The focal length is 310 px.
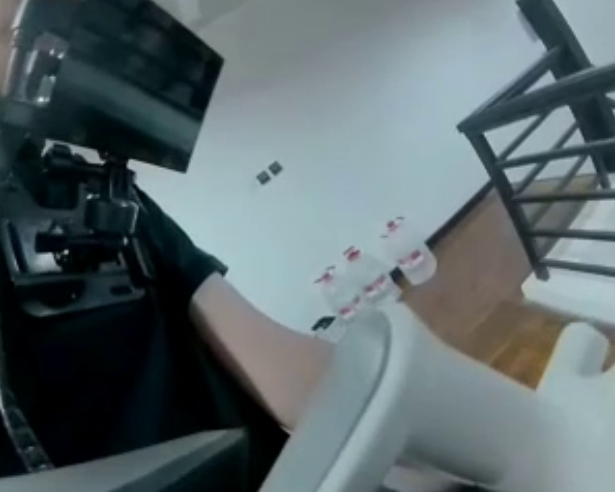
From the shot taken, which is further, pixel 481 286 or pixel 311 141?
pixel 311 141

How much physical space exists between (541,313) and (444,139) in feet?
5.972

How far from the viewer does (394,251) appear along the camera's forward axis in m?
2.355

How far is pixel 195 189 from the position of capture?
2254 mm

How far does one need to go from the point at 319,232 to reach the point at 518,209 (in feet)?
4.831

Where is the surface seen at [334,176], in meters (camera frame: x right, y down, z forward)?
(0.216, -0.552, 2.484)

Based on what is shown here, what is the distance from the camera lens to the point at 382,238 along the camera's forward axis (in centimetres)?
237.3

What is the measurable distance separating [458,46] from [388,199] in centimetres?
168.5

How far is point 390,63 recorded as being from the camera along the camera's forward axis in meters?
2.497

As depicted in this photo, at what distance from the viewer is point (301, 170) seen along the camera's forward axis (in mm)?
2424

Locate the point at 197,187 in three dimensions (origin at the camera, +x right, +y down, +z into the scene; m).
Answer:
(-0.817, -0.457, 2.256)

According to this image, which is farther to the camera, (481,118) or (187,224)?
(187,224)

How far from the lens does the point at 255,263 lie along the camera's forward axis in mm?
2396

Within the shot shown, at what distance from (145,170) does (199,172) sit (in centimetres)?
41.1

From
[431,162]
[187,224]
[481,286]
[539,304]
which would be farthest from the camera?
[431,162]

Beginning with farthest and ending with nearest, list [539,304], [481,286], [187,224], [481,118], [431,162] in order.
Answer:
[431,162]
[187,224]
[481,286]
[539,304]
[481,118]

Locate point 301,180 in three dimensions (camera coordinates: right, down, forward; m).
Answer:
(-0.045, -0.510, 2.431)

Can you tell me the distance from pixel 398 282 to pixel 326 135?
1.335m

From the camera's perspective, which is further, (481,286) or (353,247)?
(353,247)

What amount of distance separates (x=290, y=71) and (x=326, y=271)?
5.263ft

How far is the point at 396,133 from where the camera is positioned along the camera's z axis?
2564mm

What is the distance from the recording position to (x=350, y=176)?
251.5 centimetres

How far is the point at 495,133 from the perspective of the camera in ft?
9.051
